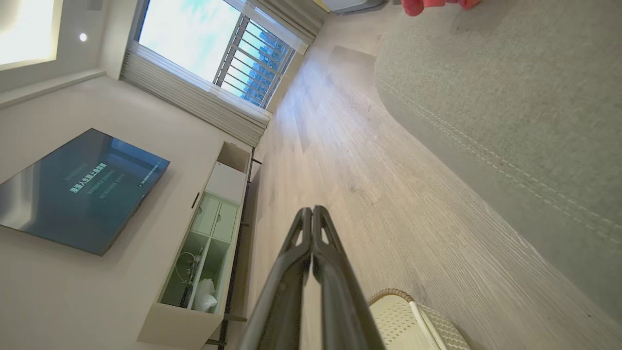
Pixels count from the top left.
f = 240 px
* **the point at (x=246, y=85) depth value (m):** 3.78
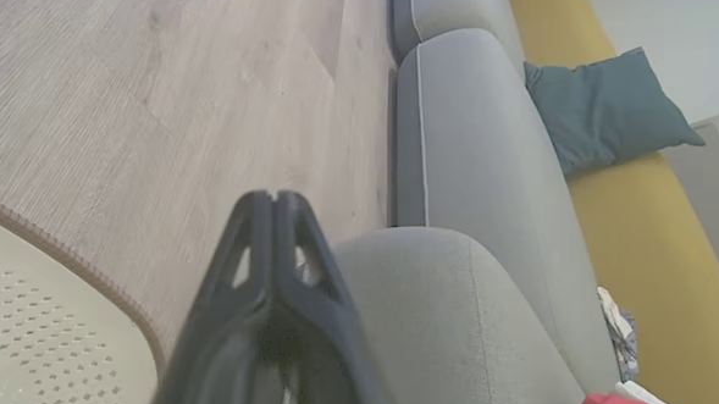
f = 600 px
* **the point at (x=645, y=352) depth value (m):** 1.60
